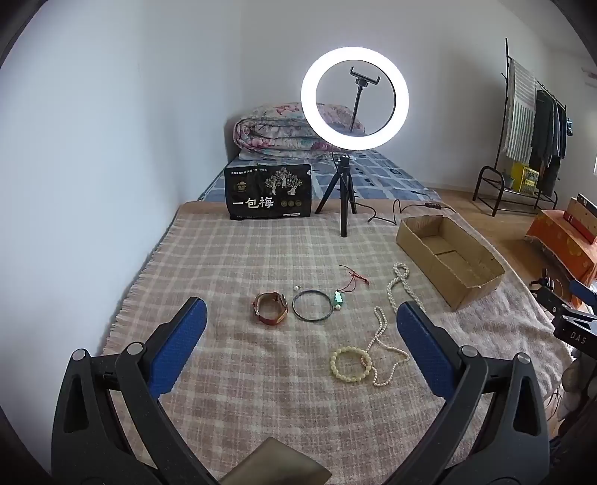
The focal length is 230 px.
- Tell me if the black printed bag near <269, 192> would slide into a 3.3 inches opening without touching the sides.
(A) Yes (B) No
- (B) No
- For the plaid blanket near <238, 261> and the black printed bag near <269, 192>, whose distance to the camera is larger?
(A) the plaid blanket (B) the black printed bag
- (B) the black printed bag
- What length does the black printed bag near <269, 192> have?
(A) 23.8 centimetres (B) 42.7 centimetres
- (A) 23.8 centimetres
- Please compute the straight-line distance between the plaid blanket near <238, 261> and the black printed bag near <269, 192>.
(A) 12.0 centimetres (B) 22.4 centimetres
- (B) 22.4 centimetres
